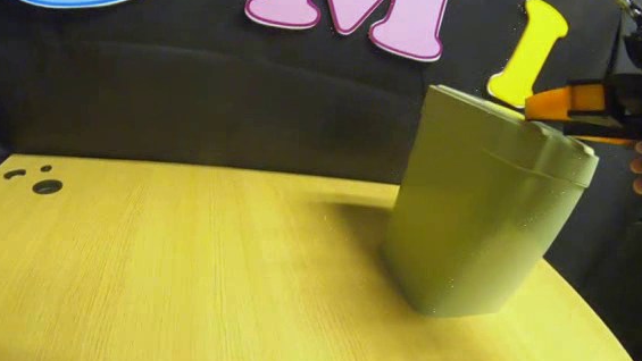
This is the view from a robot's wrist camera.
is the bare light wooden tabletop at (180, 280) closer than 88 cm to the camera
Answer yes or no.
Yes
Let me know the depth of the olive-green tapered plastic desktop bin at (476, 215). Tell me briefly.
37.4 cm.
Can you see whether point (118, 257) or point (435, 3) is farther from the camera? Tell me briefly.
Probably point (435, 3).
